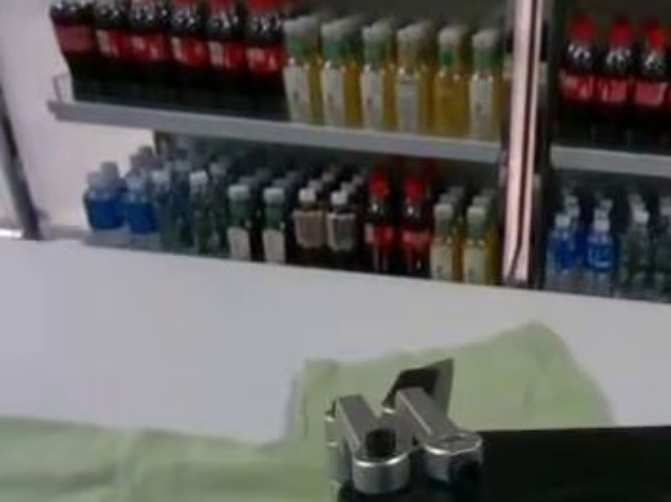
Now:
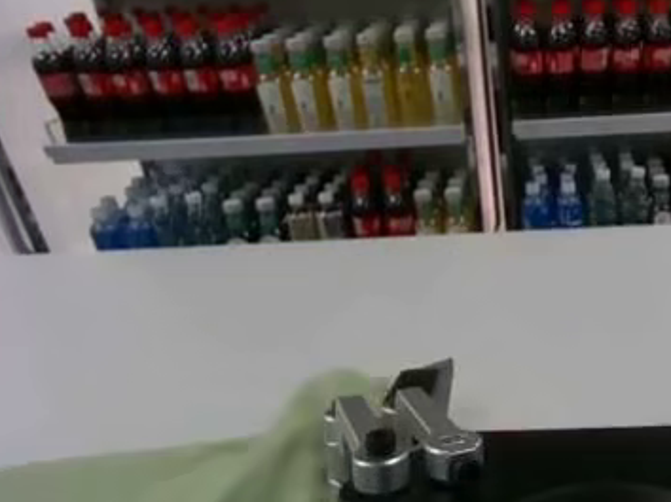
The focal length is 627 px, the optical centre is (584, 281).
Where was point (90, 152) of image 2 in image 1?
[95, 114]
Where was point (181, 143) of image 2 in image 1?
[194, 117]
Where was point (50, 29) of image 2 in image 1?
out of view
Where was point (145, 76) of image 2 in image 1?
[166, 42]
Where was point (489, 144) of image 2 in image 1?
[523, 168]
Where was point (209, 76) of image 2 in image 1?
[235, 52]
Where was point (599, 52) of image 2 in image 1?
[657, 86]
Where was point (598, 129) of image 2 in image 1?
[641, 168]
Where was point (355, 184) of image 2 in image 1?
[373, 189]
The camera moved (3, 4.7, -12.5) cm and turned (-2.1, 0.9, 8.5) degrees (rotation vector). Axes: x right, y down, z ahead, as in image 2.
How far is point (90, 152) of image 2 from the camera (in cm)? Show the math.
Same point in image 1: (95, 114)
Lens distortion: too large to triangulate
Depth ≈ 131.7 cm
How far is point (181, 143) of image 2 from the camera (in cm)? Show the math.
Same point in image 1: (194, 117)
Lens distortion: small
With the camera's turn undone = (194, 117) rotated by (2.1, -0.9, -8.5) degrees = (155, 152)
Parallax in x = 155 - 181 = -26 px
Pixels from centre = 155 - 584 = -429 px
Depth = (focal length × move right - pixels from centre × move ahead) / parallax = (627 × 3 - (-429) × (-12.5)) / (-26) = (1881 - 5362.5) / (-26) = -3481.5 / (-26) = 133.9 cm
